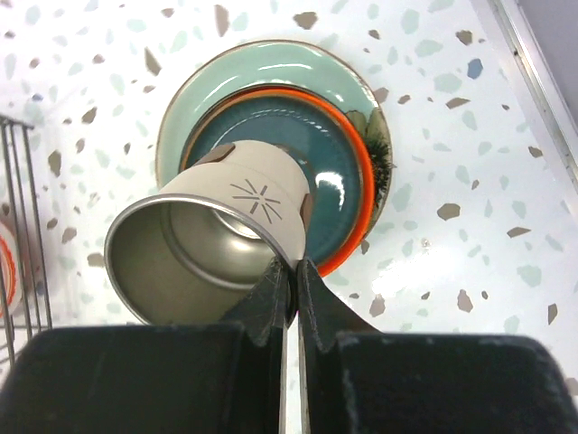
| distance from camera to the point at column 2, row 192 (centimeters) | 35.2 |
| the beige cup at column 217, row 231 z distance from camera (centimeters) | 18.7 |
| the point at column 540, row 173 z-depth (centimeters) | 29.0 |
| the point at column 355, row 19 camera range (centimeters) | 29.5 |
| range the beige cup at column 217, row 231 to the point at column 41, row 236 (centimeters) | 26.9 |
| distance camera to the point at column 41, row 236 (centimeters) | 35.1 |
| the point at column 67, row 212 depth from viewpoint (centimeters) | 34.5 |
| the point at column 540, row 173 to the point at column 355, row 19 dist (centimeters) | 20.0 |
